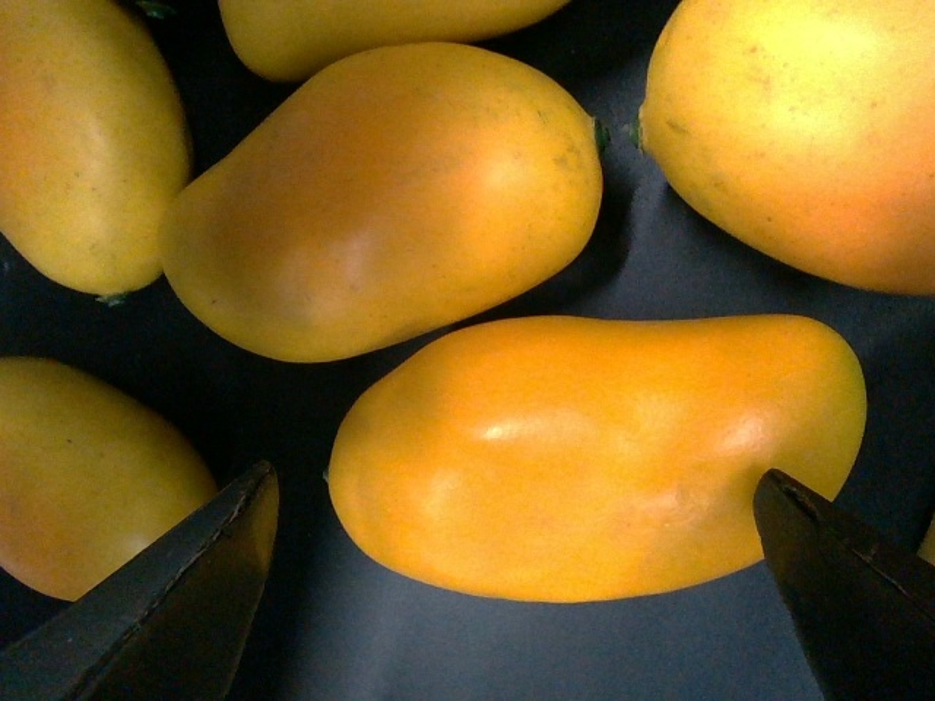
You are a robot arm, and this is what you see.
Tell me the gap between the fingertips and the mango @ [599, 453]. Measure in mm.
17 millimetres.
